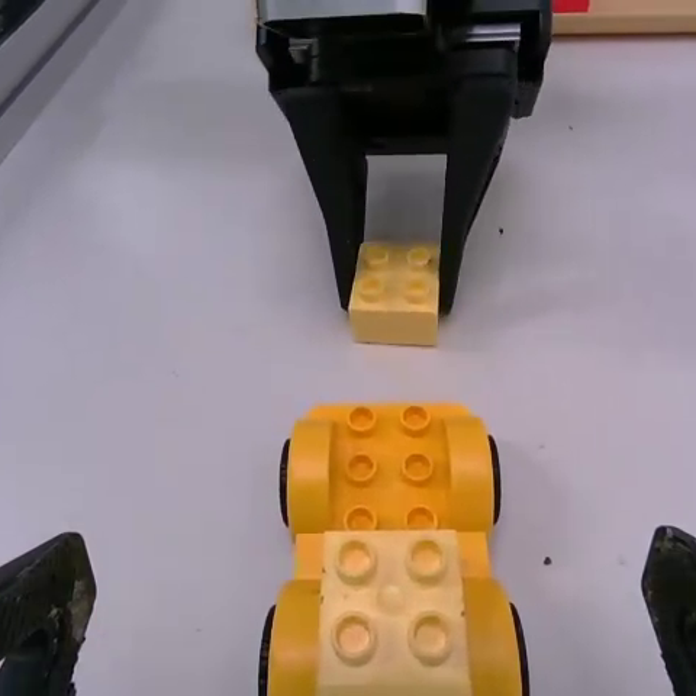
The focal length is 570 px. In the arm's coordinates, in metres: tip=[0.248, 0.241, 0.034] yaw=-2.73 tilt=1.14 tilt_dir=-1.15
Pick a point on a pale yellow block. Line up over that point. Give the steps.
Pale yellow block: at (390, 609)
Going straight down, the gripper lands at: (374, 617)
Gap right in the picture ≈ 0.003 m
Gap up in the picture ≈ 0.002 m
Picture right, in the arm's axes = (cos(yaw), sin(yaw)) = (cos(-2.73), sin(-2.73)) = (-0.916, -0.400)
Picture up, in the arm's axes = (-sin(yaw), cos(yaw)) = (0.400, -0.916)
Move = gap right × picture right + gap up × picture up = 0.003 × (-0.916, -0.400) + 0.002 × (0.400, -0.916) = (-0.002, -0.003) m
Goal = tip + move = (0.248, 0.241) + (-0.002, -0.003) = (0.246, 0.238) m
Length of the move = √((-0.002)² + (-0.003)²) = 0.004 m
Already lined up (within 0.02 m)? 0.004 < 0.02, so yes
